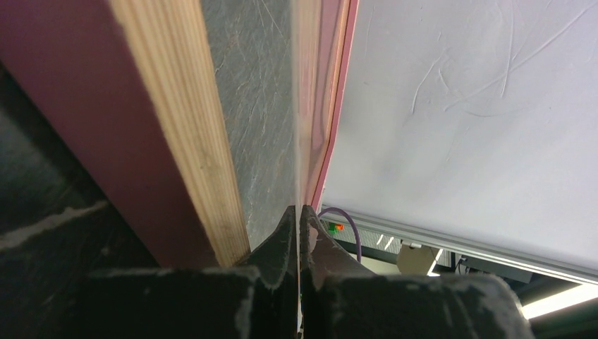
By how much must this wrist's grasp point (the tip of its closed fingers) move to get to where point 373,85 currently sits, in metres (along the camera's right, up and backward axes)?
(0.115, 0.157, -0.348)

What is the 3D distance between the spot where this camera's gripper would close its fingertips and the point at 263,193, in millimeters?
44

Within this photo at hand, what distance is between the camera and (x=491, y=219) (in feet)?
2.274

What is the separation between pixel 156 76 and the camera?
5.0 centimetres

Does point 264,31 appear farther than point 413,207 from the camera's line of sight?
No

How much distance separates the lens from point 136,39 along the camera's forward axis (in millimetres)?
45

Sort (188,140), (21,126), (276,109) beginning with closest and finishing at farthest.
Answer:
(21,126) < (188,140) < (276,109)

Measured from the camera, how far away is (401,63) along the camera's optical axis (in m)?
0.456

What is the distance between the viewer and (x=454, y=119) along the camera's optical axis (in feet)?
1.667

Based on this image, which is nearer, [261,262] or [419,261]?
[261,262]

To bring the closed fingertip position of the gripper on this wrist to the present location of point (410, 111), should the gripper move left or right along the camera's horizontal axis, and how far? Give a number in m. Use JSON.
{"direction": "right", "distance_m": 0.184}

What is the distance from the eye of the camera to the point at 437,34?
16.07 inches

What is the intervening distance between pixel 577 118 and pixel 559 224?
30.8 centimetres

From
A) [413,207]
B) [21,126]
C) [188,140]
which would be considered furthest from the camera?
[413,207]

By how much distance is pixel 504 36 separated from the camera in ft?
1.274

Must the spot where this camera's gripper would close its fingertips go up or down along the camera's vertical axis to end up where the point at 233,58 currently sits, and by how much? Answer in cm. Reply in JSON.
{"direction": "up", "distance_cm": 5.7}

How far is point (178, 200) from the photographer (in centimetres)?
6.7

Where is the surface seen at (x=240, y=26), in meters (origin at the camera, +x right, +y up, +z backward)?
(-0.021, 0.049, -0.103)

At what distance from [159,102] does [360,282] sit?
1.72 inches

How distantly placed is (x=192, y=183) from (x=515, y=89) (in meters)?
0.513

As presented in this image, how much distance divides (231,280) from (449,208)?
75.4cm

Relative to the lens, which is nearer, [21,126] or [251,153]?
[21,126]

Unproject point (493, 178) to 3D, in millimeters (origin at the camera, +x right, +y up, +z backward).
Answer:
(370, -15, -589)

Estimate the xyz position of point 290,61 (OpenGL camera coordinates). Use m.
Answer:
(-0.008, 0.065, -0.181)

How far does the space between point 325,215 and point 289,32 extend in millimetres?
703

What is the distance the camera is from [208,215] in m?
0.077

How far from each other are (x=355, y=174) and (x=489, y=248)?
16.32 inches
